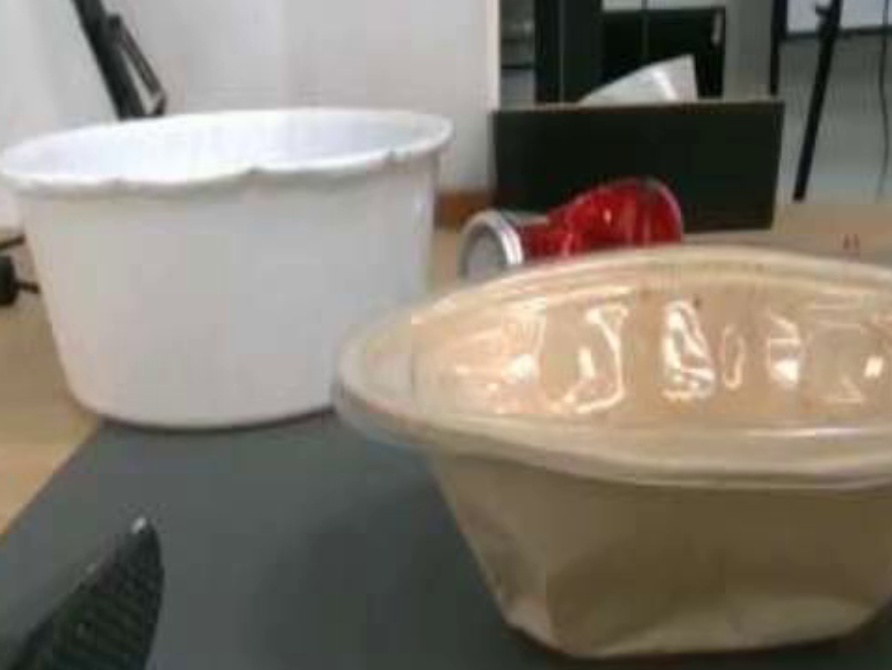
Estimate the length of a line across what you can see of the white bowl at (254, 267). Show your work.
Real span ≈ 18.2 cm
Edges: (39, 280), (427, 257)
Apparent span = √((427 − 39)² + (280 − 257)²) = 389 px
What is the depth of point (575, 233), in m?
0.505
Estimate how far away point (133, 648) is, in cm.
11.4
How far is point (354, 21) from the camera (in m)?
0.762
